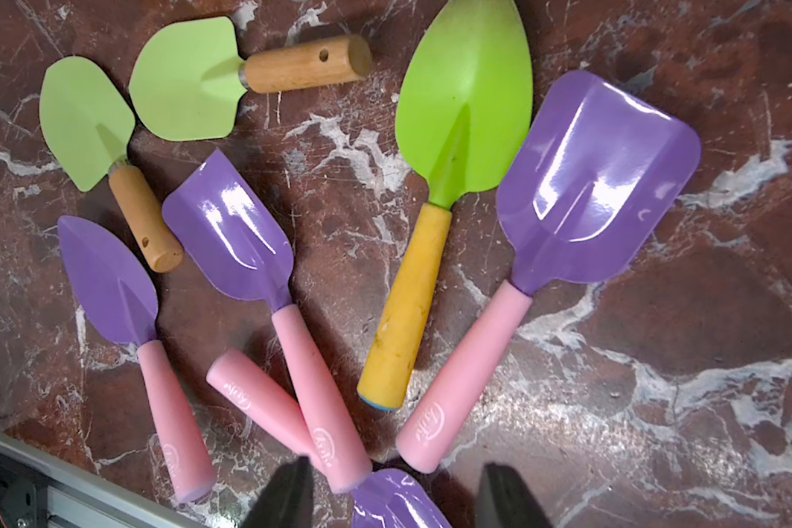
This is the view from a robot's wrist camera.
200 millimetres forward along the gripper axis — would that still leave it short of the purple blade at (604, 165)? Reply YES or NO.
NO
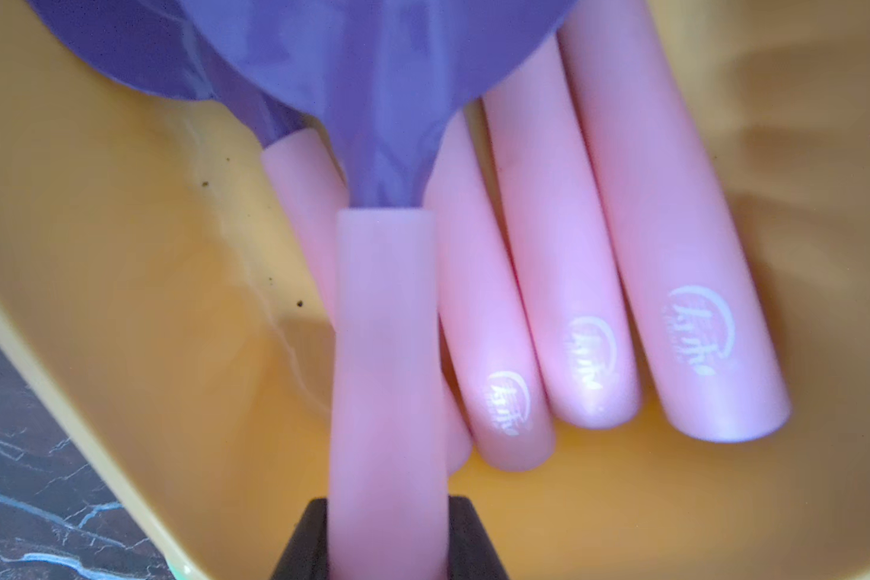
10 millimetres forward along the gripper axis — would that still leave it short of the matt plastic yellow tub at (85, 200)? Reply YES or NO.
YES
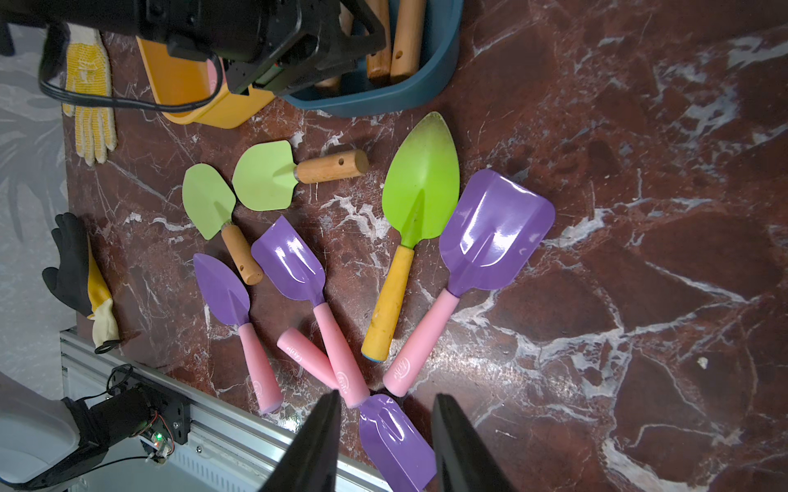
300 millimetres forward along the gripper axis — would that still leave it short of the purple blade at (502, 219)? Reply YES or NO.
NO
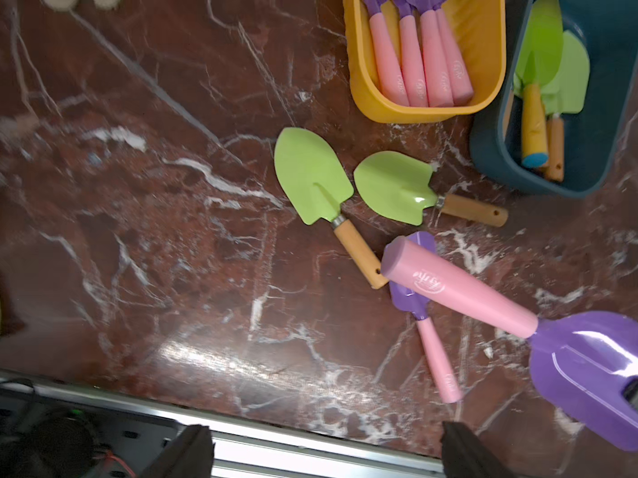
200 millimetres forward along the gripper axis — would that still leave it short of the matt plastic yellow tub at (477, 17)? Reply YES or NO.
YES
